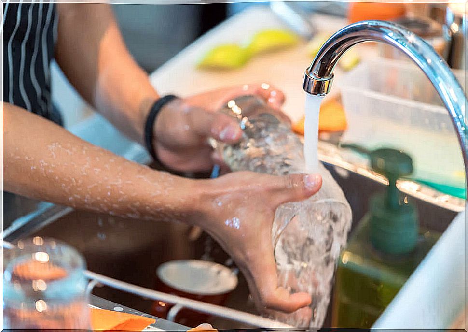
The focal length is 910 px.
What's the depth of the clear plastic bin in this frame? I need it in centimetres.
About 99.6 cm
What's the depth of the spot at (319, 234) in this frame? I need it in centimetres.
About 77.8 cm
What's the depth of the soap pump nozzle in this frame? I need it in centimetres.
About 90.8 cm
